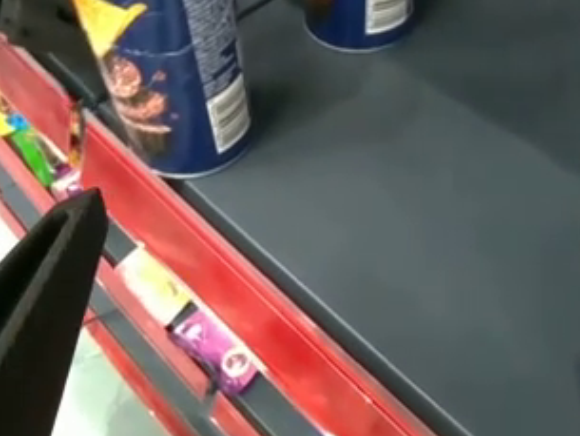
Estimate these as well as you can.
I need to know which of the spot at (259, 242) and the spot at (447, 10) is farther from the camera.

spot at (447, 10)

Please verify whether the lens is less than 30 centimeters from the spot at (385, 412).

Yes.

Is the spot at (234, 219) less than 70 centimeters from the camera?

Yes.

